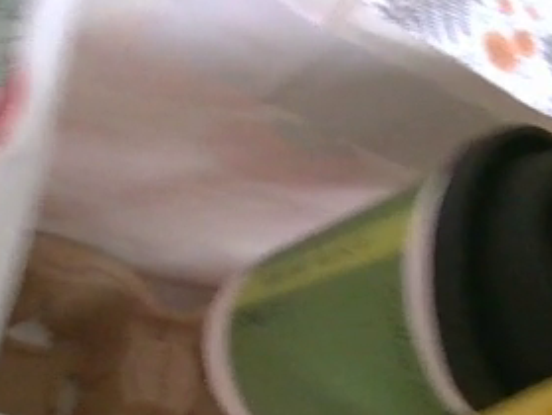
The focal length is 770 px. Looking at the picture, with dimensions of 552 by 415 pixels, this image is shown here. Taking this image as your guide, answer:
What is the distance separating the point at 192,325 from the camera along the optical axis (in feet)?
1.28

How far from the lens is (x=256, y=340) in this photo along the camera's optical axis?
0.22 m

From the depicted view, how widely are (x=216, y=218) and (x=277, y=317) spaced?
0.441ft

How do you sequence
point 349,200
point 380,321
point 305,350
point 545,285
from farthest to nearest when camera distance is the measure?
1. point 349,200
2. point 305,350
3. point 380,321
4. point 545,285

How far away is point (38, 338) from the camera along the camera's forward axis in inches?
15.18

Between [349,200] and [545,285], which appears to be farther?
[349,200]

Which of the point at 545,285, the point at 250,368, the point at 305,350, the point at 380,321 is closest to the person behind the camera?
the point at 545,285

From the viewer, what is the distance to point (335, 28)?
0.717 ft

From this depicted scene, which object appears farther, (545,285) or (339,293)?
(339,293)

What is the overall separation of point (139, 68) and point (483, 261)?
0.13m

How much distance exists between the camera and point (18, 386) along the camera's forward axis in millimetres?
376

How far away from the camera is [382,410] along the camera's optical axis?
18.3 cm

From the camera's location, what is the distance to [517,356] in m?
0.15

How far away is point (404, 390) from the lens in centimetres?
17.4

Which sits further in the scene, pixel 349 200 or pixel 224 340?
pixel 349 200

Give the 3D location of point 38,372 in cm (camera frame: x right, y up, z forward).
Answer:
(-11.1, -7.8, 38.2)

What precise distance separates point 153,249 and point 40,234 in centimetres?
5.1

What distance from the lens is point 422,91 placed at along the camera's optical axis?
23.7 centimetres

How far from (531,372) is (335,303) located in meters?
0.06

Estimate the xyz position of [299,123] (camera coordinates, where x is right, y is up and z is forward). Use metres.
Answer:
(0.009, 0.028, 0.261)

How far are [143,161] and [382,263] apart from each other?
0.15 meters

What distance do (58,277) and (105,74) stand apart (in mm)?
154

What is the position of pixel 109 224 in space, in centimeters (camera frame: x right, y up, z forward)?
(-7.4, -0.8, 36.2)
